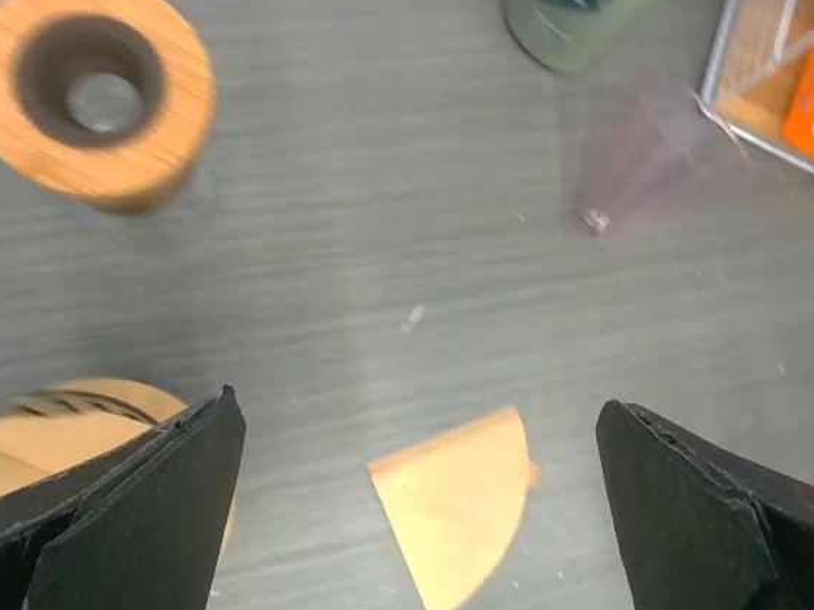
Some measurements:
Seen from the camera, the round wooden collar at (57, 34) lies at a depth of 272 mm.
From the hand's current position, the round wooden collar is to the left.
